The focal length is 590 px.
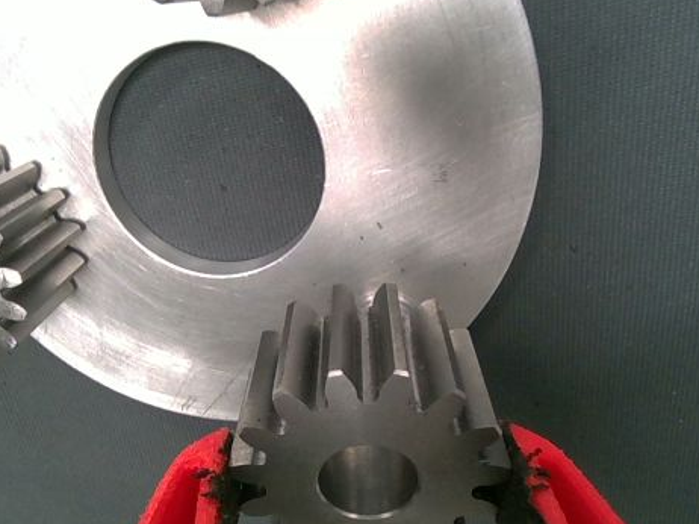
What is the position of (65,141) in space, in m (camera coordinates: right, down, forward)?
(-0.061, -0.026, 0.124)

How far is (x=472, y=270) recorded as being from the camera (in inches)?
5.14

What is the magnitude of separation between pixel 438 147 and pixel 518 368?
6.2cm

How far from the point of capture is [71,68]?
0.387 ft

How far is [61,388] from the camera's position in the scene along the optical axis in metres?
0.159

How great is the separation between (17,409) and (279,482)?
11.8 cm

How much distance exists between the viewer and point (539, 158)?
120mm

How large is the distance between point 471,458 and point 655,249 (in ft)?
0.254

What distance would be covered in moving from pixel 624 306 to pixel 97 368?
0.131m

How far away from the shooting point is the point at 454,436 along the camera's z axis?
0.082 meters

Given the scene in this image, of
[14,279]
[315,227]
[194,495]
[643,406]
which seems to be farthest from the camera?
[643,406]

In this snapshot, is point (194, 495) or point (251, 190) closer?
point (194, 495)

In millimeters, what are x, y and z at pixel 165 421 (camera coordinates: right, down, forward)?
(-53, 46, 161)

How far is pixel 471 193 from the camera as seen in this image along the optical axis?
12.4cm

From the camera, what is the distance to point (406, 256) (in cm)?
13.0

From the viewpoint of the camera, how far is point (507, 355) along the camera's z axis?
0.481ft

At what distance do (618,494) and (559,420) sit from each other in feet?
0.108

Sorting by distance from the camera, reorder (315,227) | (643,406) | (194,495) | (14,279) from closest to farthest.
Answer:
1. (194,495)
2. (14,279)
3. (315,227)
4. (643,406)

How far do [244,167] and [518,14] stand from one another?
0.062 meters

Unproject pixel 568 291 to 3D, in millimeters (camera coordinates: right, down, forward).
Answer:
(51, 7, 139)

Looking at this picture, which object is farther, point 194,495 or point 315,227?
point 315,227

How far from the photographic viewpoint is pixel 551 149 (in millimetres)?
125

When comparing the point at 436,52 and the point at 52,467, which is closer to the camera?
the point at 436,52
